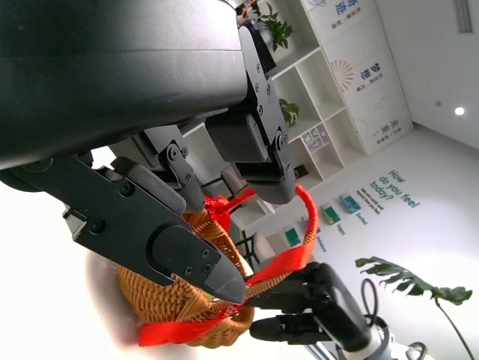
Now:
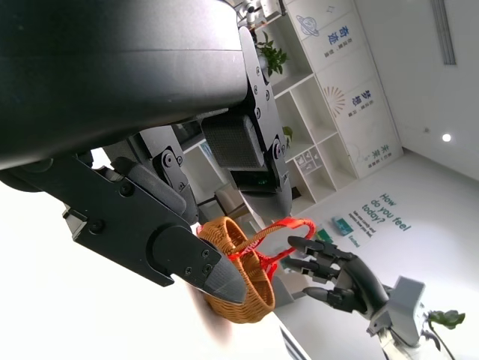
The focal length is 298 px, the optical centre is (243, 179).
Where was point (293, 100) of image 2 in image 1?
[298, 76]
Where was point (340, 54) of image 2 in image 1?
[349, 25]
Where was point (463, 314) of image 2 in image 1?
[470, 291]
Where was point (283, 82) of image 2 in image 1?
[288, 56]
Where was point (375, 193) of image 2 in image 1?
[383, 170]
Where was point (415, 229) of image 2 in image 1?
[423, 206]
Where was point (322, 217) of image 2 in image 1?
[329, 195]
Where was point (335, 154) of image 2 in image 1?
[343, 130]
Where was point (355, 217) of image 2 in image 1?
[363, 194]
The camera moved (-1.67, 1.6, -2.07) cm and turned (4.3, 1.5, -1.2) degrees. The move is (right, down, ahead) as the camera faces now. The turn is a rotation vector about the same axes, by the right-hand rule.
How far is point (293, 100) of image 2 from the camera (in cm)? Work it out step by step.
Match in image 1: (298, 76)
Lens distortion: small
With the camera's turn undone = (298, 76) rotated by (-4.3, -1.5, 1.2) degrees = (291, 102)
Parallax in x = 291 − 293 = -2 px, too small to triangulate
Depth ≈ 366.7 cm
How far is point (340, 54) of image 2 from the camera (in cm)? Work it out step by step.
Match in image 1: (349, 25)
Lens distortion: small
With the camera's turn undone = (349, 25) rotated by (-4.3, -1.5, 1.2) degrees = (340, 56)
Parallax in y = 56 − 54 = 2 px, too small to triangulate
Depth ≈ 346.5 cm
